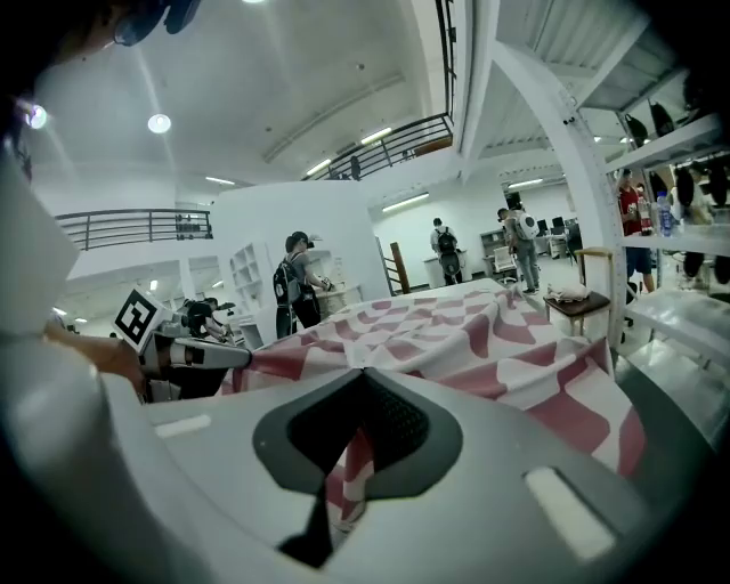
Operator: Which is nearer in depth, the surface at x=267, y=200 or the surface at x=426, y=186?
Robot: surface at x=267, y=200
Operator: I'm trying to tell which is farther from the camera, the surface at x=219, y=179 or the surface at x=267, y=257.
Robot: surface at x=219, y=179
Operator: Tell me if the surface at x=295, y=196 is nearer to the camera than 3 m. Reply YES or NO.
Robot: YES
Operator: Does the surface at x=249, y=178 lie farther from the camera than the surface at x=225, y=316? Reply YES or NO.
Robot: YES
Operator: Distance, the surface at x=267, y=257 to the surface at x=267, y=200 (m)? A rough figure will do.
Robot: 1.0
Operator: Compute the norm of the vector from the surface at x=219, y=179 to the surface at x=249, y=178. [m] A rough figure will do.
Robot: 1.1
